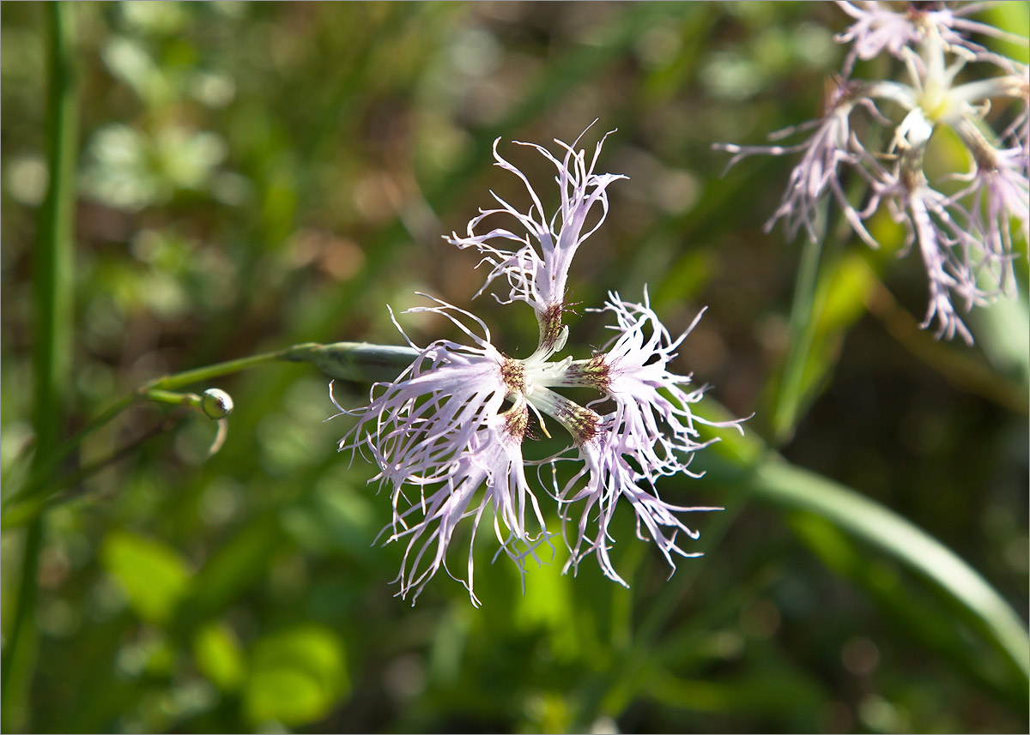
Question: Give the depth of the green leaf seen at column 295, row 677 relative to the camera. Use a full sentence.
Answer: The camera is separated from the green leaf seen at column 295, row 677 by 0.181 meters.

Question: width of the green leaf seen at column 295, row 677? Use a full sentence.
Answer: In reality, the green leaf seen at column 295, row 677 is 0.013 meters wide.

